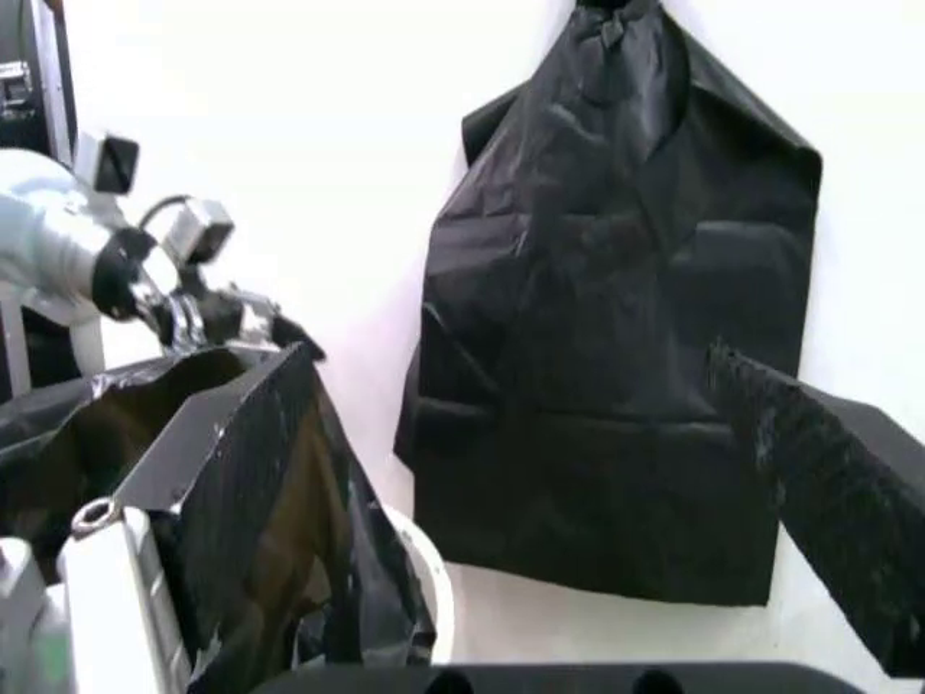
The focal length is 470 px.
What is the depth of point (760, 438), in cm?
10.1
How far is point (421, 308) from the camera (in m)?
0.428
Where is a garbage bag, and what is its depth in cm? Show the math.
Position in the image: (627, 220)
Opposite edges: (425, 270), (802, 319)
Size in pixels = √((802 − 425)² + (319 − 270)²) = 380 px
Physical size ≈ 29.6 cm
Depth = focal length × physical size / size in pixels = 470 × 29.6 / 380 = 36.6 cm
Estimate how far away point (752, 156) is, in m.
0.334
